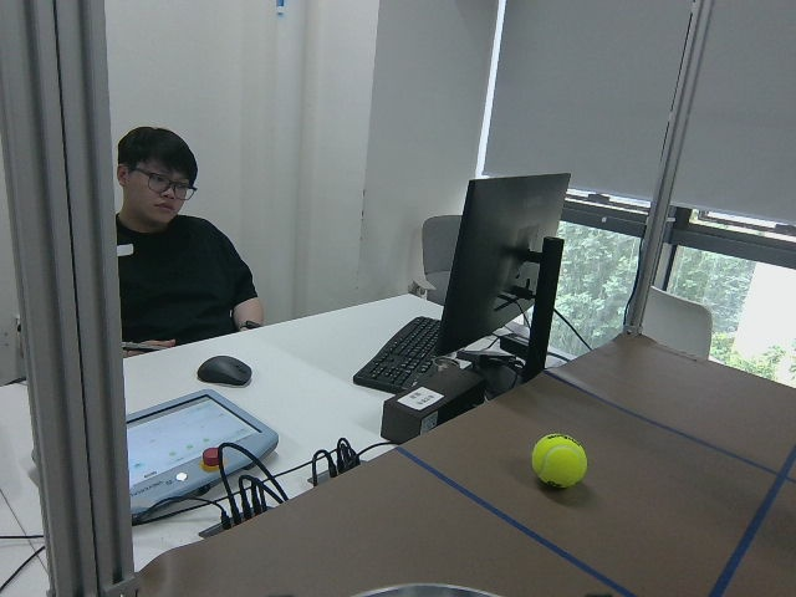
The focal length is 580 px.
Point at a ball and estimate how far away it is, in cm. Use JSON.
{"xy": [560, 463], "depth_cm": 72.4}
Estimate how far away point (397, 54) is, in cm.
223.2
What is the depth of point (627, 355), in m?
1.216
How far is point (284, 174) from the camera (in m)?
2.460
